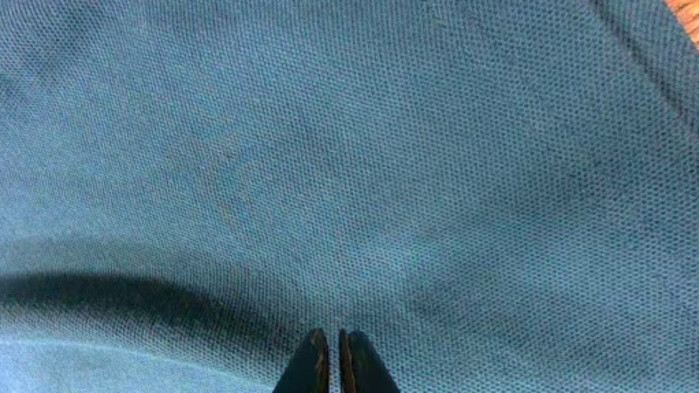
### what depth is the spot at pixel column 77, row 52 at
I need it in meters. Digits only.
0.12

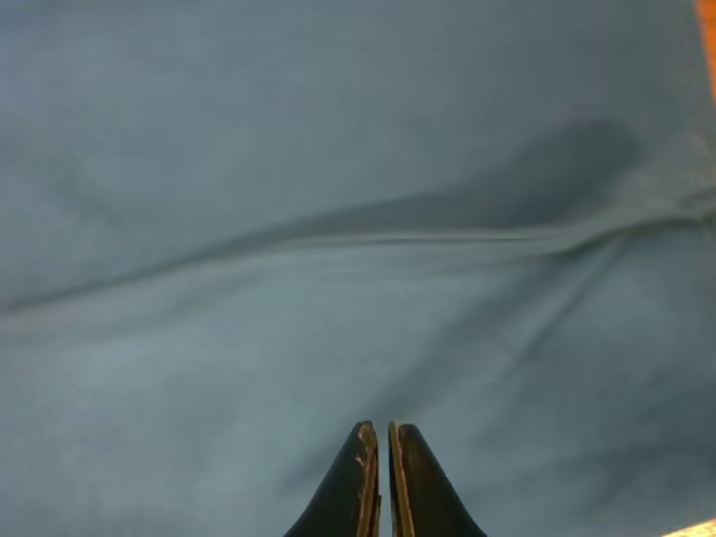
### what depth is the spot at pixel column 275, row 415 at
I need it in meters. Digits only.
0.19

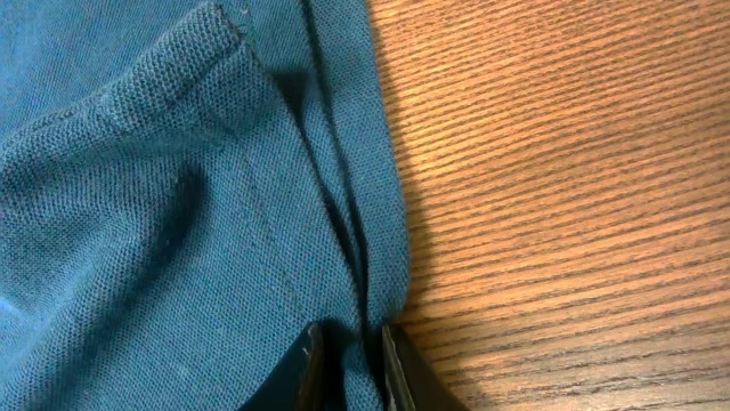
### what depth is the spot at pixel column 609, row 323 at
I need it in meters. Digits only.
0.09

